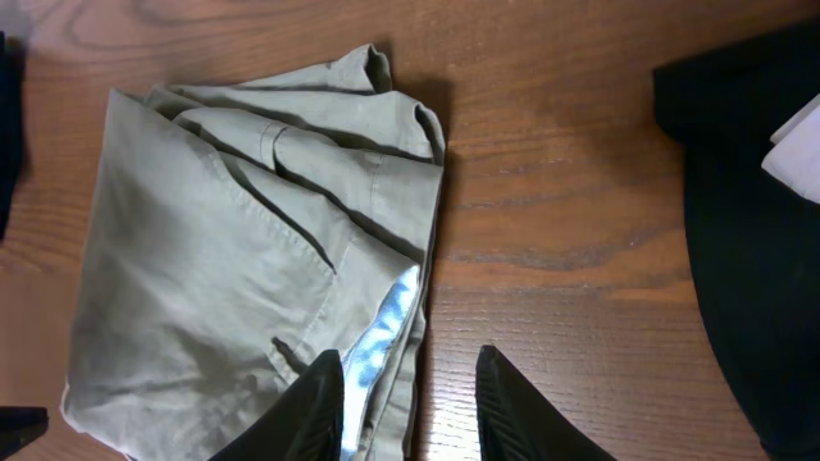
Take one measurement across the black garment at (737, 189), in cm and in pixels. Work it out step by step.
Actual span ~ 15.1 cm
Endpoints: (737, 45), (737, 400)
Apparent span = 400 - 45 = 355 px
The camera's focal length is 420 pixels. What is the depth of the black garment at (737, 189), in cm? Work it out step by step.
Depth = focal length * actual span / apparent span = 420 * 15.1 / 355 = 17.9 cm
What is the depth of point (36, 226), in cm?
42.9
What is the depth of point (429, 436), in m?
0.240
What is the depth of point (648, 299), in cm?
19.9
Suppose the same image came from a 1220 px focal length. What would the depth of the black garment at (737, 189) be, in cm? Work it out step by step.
Depth = focal length * actual span / apparent span = 1220 * 15.1 / 355 = 51.9 cm
